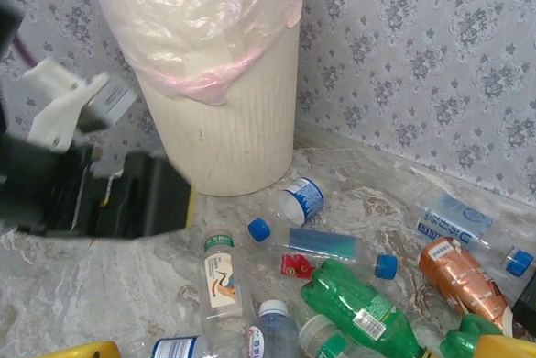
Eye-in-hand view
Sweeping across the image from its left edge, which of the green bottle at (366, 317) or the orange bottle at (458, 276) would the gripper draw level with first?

the green bottle

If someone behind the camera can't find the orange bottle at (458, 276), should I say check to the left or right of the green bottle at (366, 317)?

right

